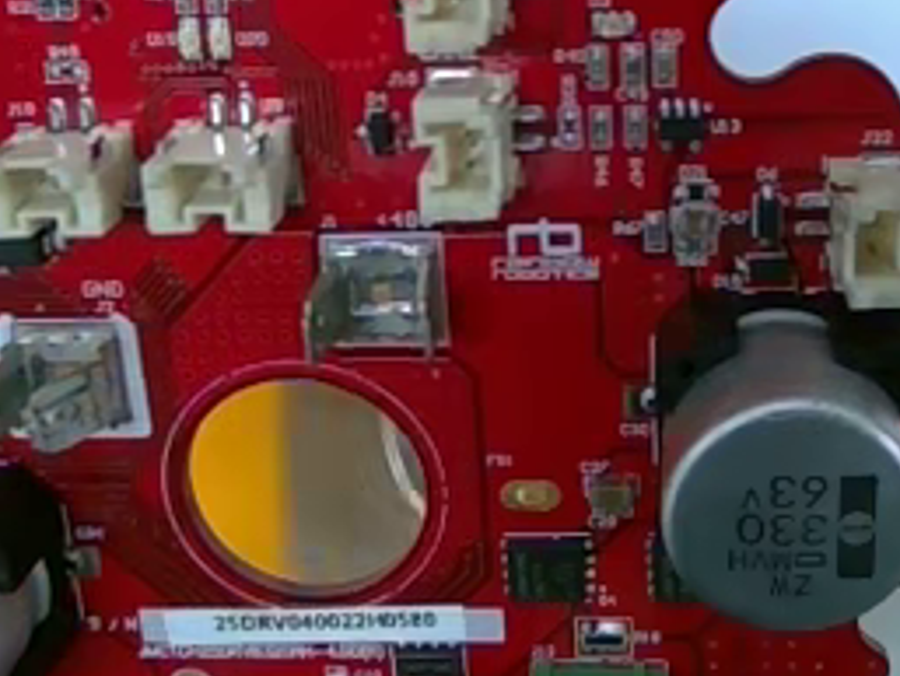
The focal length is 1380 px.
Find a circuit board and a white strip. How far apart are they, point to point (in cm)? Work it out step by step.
Circuit board: pixel (145, 89), depth ≈ 10.3 cm
White strip: pixel (159, 625), depth ≈ 11.7 cm
Gap in the image plane ≈ 4.5 cm
Depth gap = 11.7 - 10.3 = 1.4 cm
Distance = √(gap in the image plane² + depth gap²) = √(4.5² + 1.4²) = 4.7 cm
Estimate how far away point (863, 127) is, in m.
0.105
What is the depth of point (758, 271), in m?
0.108
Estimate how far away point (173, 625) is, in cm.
11.7
